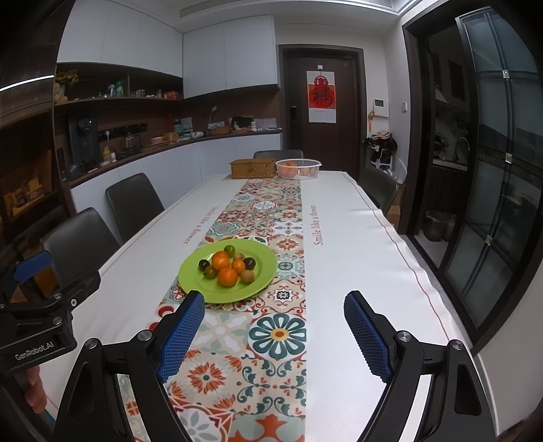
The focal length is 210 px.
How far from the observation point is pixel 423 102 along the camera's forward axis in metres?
1.243

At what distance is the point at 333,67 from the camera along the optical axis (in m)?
1.834

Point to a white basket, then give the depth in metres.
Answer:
[298, 168], 1.065 metres

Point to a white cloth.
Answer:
[356,258]

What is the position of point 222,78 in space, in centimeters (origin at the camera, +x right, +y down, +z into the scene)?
(-53.1, -157.2, 163.2)

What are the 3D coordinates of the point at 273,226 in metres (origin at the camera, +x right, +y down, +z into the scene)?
(-0.005, -0.023, 0.637)

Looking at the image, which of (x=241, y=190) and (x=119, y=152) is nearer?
(x=241, y=190)

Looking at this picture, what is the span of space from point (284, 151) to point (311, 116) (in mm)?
1157

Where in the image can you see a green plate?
(200, 289)

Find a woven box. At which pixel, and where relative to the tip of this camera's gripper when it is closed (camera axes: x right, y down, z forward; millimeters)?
(252, 167), offset (-129, -414, 1019)

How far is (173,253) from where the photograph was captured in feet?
1.743

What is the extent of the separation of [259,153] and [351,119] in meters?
1.484

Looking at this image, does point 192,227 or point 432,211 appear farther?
point 432,211

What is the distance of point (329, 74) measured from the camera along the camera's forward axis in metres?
1.892

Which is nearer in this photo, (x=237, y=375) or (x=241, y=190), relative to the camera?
(x=237, y=375)

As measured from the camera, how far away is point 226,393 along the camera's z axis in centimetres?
21.9

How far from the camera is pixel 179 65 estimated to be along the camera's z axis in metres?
1.511

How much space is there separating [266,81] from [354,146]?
4.267ft

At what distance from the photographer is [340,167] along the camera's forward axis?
2439 mm

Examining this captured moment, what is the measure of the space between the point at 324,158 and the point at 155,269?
7.820ft

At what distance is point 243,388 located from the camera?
22.8 cm
